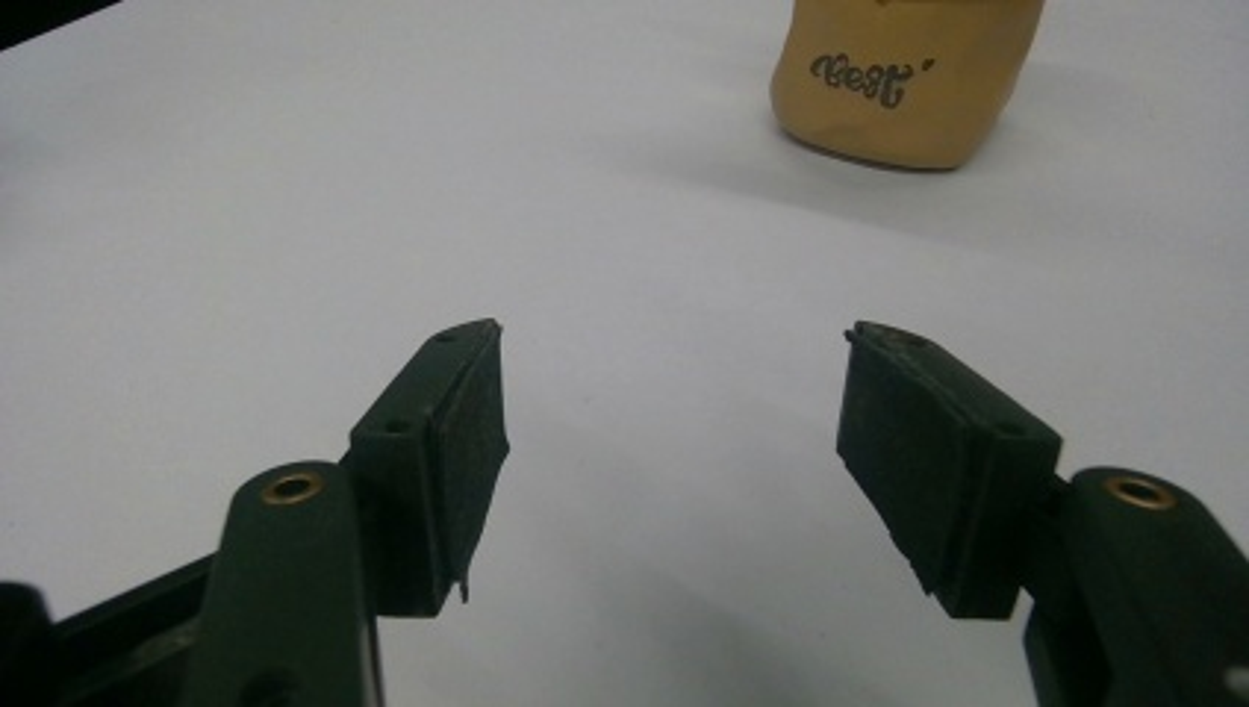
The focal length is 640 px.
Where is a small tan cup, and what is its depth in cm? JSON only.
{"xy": [896, 75], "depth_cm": 19.9}
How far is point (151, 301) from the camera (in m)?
0.230
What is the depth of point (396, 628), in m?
0.139
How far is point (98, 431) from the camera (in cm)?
19.0
